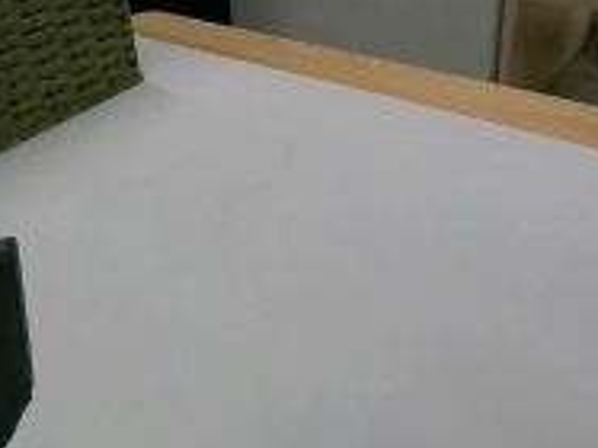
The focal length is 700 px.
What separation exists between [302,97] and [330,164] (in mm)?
98

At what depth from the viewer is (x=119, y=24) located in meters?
0.513

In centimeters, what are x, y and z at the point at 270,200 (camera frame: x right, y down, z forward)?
(-1.7, -1.4, 40.2)

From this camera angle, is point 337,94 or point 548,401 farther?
point 337,94

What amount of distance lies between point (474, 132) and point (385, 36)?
4.132ft

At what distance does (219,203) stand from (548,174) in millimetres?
190

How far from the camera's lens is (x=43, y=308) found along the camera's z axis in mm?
337

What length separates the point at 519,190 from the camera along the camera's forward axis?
391 mm

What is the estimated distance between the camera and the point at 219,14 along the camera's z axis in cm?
164.5

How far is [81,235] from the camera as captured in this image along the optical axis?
38.5cm

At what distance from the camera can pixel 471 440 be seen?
26.2 centimetres

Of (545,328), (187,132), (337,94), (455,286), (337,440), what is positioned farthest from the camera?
(337,94)

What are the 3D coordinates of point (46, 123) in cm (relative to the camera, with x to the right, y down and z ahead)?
(-18.0, -7.2, 49.0)

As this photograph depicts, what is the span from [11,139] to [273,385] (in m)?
0.289

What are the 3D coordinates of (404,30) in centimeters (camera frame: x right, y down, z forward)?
(24.4, -44.8, 161.1)

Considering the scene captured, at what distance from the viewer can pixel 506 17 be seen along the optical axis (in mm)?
1495

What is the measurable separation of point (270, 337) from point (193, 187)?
13.9 centimetres

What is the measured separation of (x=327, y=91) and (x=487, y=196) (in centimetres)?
16.9

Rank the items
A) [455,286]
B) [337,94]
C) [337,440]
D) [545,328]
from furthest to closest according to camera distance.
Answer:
[337,94] > [455,286] > [545,328] > [337,440]

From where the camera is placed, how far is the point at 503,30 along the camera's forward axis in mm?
1511

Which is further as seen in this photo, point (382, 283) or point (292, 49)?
point (292, 49)

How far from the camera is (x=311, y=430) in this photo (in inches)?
10.62

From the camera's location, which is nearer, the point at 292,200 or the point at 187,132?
the point at 292,200
